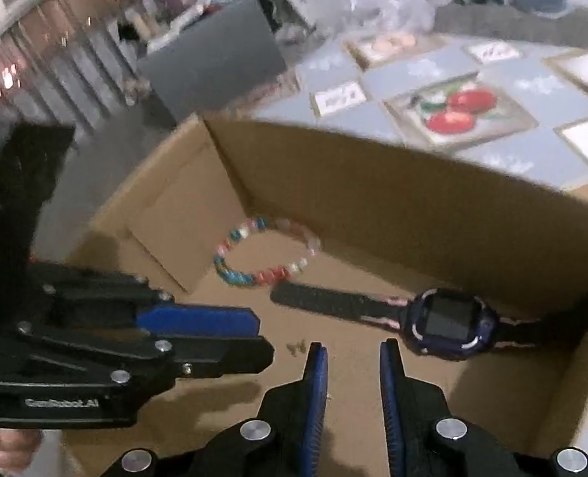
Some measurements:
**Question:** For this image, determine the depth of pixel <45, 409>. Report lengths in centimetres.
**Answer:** 10.7 cm or so.

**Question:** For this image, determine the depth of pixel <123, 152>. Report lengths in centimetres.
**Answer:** 180.1 cm or so.

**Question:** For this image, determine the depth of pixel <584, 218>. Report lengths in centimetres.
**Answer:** 13.2 cm or so.

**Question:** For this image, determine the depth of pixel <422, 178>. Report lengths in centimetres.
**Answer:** 19.3 cm or so.

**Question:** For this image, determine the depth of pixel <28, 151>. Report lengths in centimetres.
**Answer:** 12.4 cm or so.

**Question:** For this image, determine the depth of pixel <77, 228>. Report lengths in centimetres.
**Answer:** 155.2 cm or so.

